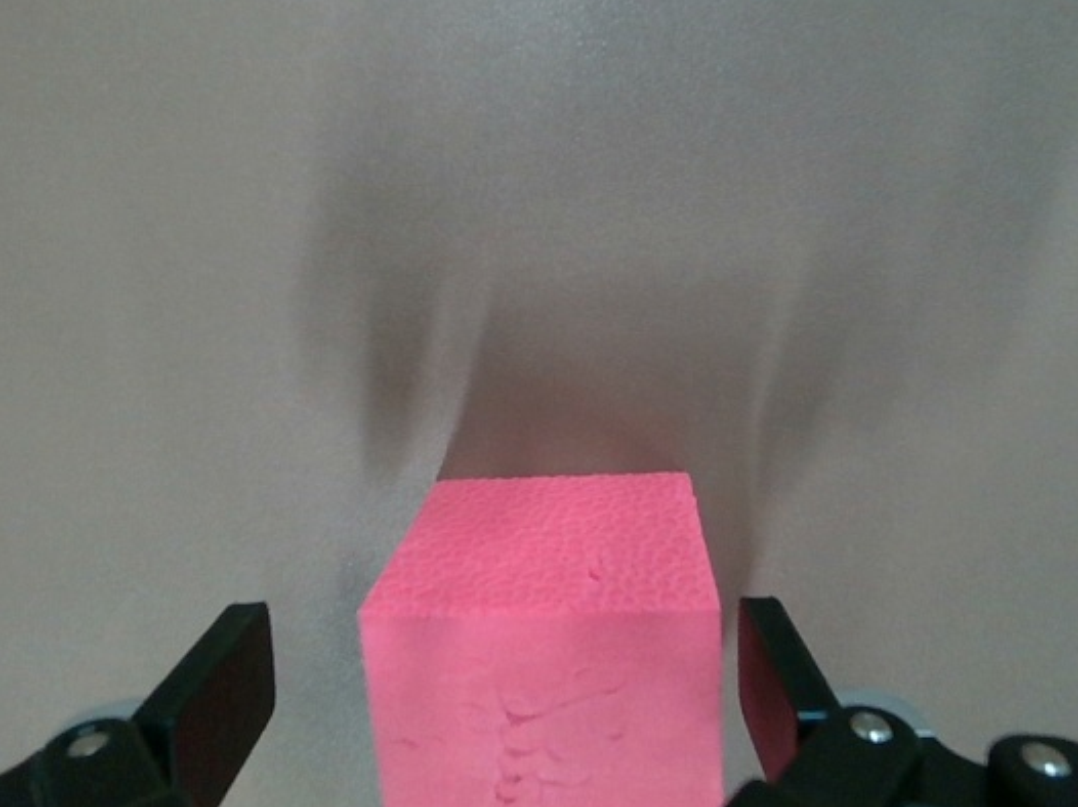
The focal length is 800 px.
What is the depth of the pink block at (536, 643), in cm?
12.8
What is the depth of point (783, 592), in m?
0.185
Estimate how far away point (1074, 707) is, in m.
0.180
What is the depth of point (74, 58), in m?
0.178
